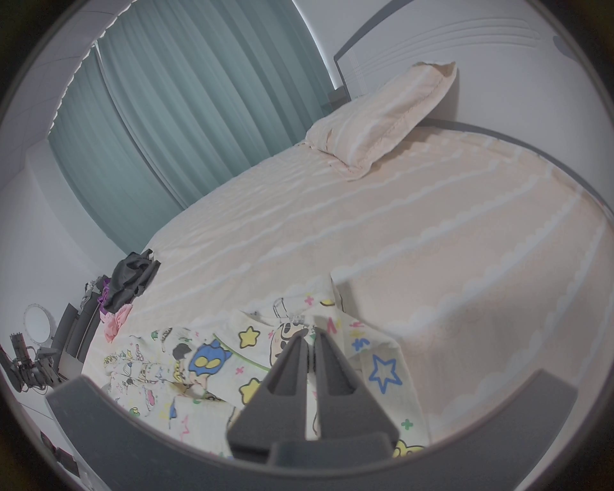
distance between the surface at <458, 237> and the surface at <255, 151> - 1514 millimetres.
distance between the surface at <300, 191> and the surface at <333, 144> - 178 millimetres.
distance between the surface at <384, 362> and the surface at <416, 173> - 308 millimetres.
